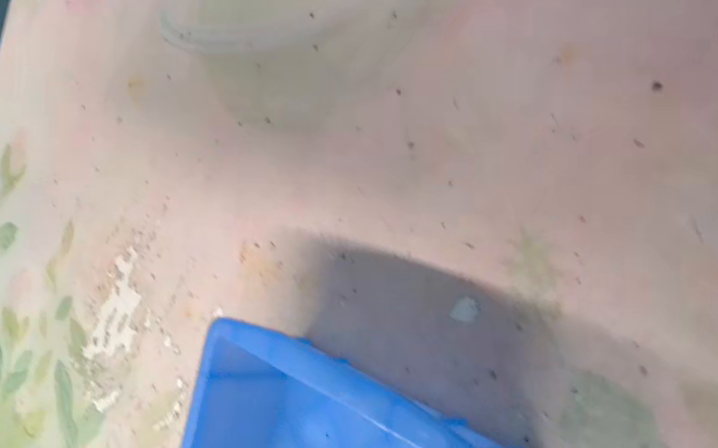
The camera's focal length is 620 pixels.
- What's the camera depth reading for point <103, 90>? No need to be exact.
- Around 472 mm
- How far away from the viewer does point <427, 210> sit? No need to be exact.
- Around 309 mm
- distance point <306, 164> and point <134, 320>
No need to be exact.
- Around 167 mm
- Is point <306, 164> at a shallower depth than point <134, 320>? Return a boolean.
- True
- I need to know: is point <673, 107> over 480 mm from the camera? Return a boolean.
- False
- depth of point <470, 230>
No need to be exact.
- Around 298 mm
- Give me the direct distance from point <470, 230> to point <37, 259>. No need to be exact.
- Around 380 mm
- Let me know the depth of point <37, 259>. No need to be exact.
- Around 501 mm
